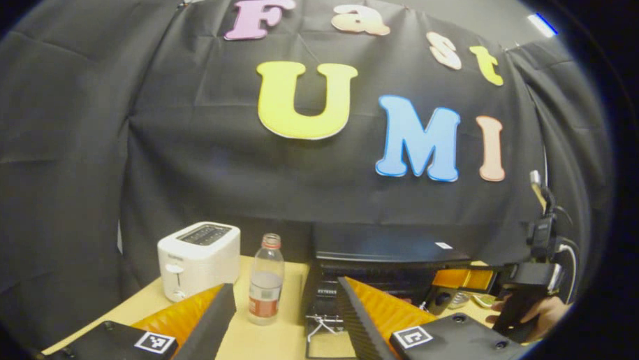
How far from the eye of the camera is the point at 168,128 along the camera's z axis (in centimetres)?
64.4

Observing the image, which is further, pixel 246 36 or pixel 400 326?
pixel 246 36

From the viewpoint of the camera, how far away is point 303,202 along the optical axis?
705 millimetres

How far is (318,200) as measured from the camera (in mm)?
710

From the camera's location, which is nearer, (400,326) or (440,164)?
(400,326)

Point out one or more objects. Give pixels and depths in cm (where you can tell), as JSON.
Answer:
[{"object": "oven", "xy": [382, 252], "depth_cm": 40.2}, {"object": "clear bottle", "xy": [265, 279]}, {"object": "white toaster", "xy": [198, 258], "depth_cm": 33.7}]

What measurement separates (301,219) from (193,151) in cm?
44.9

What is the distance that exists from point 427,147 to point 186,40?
1.106m

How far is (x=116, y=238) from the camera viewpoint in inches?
20.20

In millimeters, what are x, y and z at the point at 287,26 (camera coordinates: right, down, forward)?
(-94, -733, 726)

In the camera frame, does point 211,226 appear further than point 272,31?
No

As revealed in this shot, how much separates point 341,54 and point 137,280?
1.372 metres

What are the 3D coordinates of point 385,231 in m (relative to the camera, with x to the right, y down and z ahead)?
(0.172, 0.147, 0.543)

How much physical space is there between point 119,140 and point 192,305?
805 mm

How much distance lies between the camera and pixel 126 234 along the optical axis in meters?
0.621

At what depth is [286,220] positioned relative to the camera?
2.298 feet

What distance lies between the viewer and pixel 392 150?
72.9cm

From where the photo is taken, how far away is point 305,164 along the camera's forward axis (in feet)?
2.310
